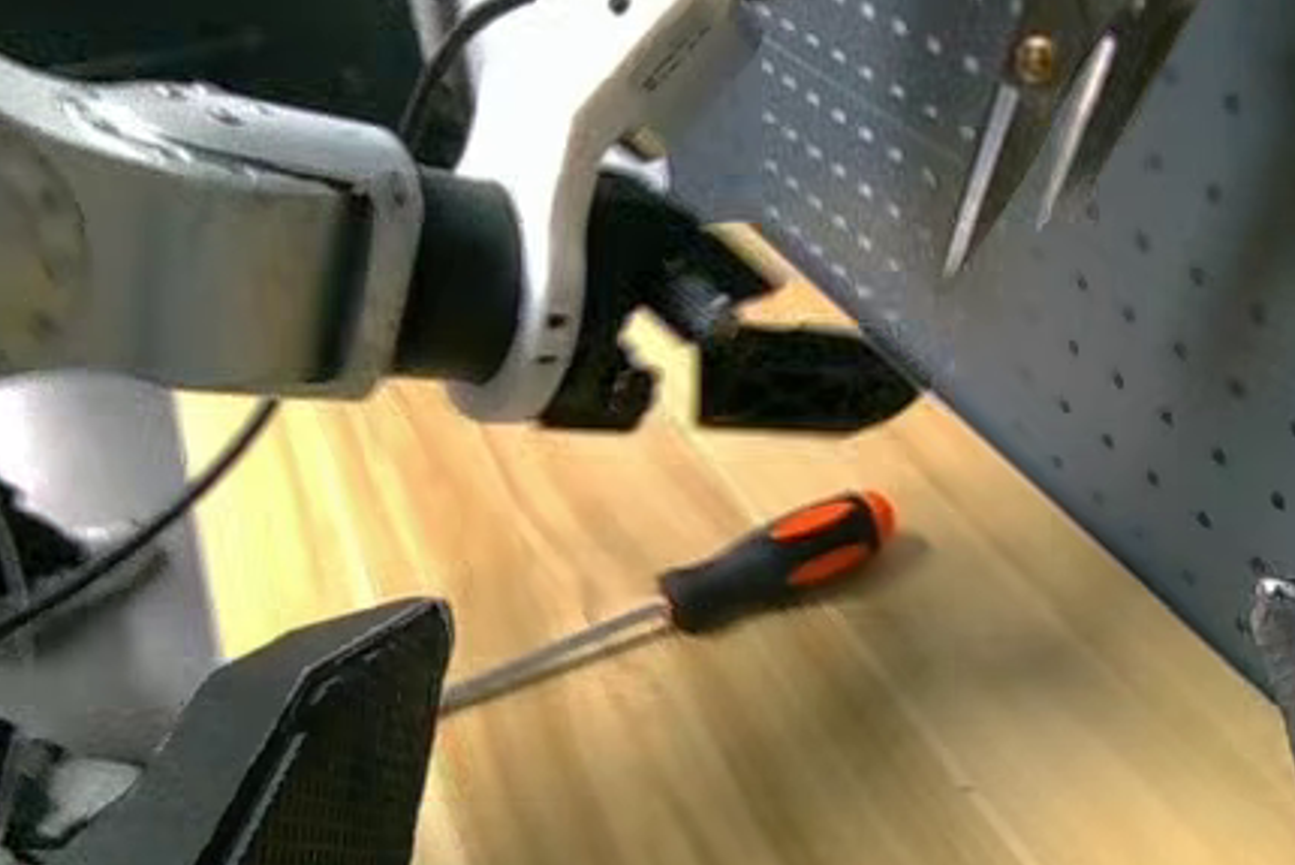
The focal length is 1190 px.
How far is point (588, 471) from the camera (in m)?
0.462
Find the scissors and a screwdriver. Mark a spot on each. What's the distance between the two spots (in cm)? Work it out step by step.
Scissors: at (1094, 40), depth ≈ 26.6 cm
Screwdriver: at (832, 537), depth ≈ 40.2 cm
Gap in the image plane ≈ 12.1 cm
Depth gap = 40.2 - 26.6 = 13.6 cm
Total distance = sqrt(gap in the image plane^2 + depth gap^2) = sqrt(12.1^2 + 13.6^2) = 18.2 cm
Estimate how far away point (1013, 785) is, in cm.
34.3
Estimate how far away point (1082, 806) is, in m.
0.337
